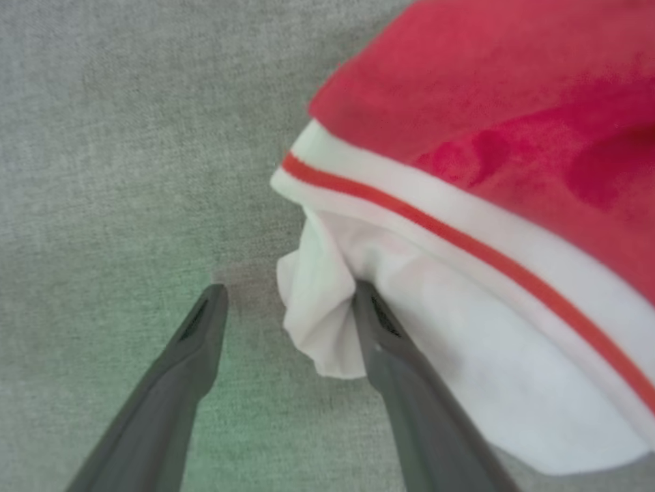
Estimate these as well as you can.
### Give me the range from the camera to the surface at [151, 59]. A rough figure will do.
~4 inches.

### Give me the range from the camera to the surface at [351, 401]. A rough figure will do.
~5 inches.

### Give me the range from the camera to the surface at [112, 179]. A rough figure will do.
~4 inches.

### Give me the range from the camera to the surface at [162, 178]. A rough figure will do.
~4 inches.

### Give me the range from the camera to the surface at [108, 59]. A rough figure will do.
~4 inches.

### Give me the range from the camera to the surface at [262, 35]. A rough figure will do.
~4 inches.

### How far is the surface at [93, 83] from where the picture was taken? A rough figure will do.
~4 inches.

